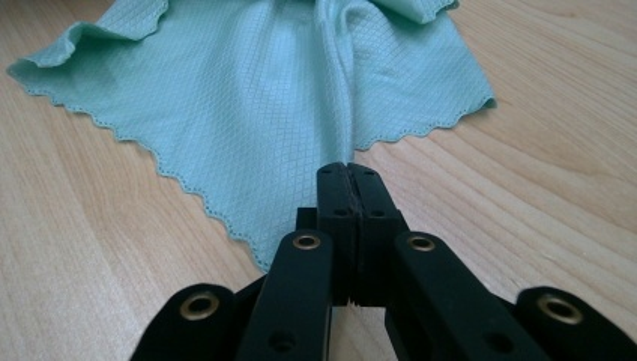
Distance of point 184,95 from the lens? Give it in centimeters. 15.2 cm
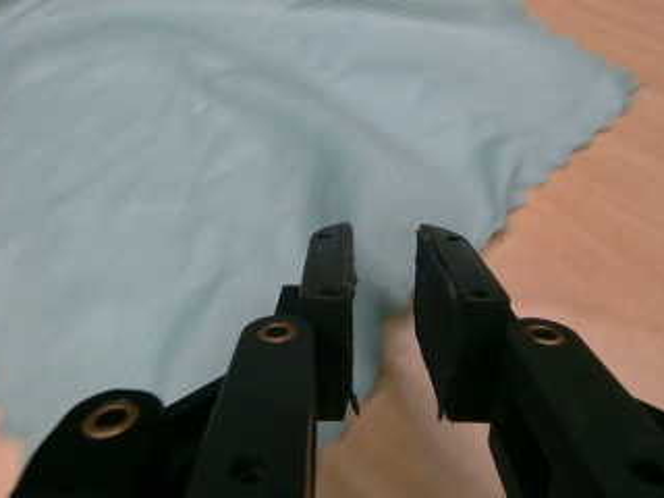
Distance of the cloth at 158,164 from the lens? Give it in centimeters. 16.6 cm
